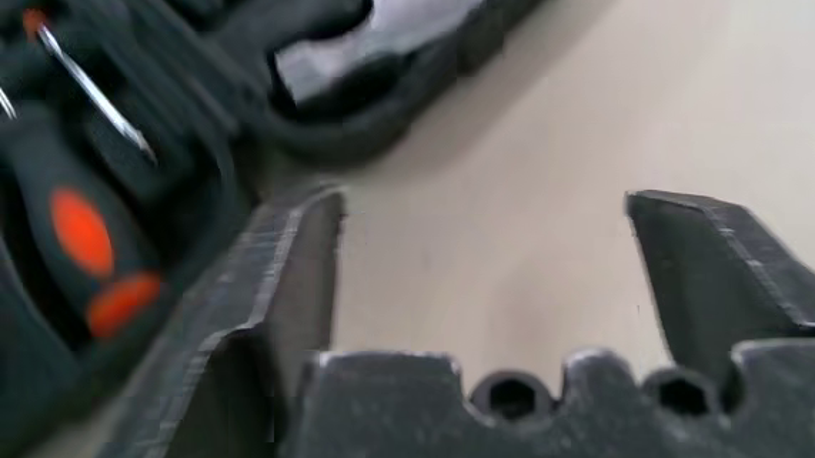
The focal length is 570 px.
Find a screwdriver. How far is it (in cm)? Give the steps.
Position in the image: (100, 261)
Endpoints: (30, 229), (105, 183)
Span in the image = √((105 − 30)² + (229 − 183)²) = 88 px
True span ≈ 2.3 cm
Depth = focal length × true span / span in the image = 570 × 2.3 / 88 = 14.9 cm
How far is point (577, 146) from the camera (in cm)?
17.1
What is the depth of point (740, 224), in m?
0.074
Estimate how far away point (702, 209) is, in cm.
7.8
